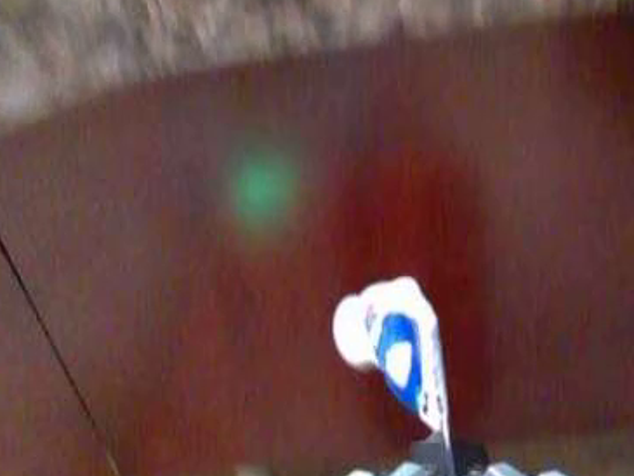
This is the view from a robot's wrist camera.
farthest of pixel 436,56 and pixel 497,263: pixel 497,263
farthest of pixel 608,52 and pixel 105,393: pixel 105,393
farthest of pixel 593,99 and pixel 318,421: pixel 318,421
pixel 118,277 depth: 554 mm
